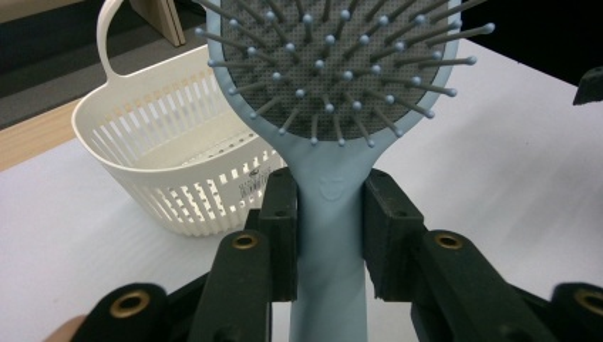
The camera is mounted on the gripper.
Prompt: How far from the camera would you say point <435, 20> is in centimeters? Answer in JSON.
Response: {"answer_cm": 7.3}

Prompt: Measured from the camera, is point <283, 250> farther than point <181, 80>? Answer in JSON.
Response: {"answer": false}

Prompt: Please identify which of point <407, 309> and point <287, 91> is nearest the camera. Answer in JSON.
Response: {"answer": "point <287, 91>"}

Prompt: Need depth of point <356, 211> from the camera. Give it in centimeters. Answer in JSON.
Response: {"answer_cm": 9.2}

Prompt: Range to point <290, 247> in centimeters? Answer in JSON.
Response: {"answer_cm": 7.7}

Prompt: Roughly how far is point <287, 91> from point <181, 80> in the actual scene in centimeters? Answer in JSON.
Response: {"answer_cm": 20.7}

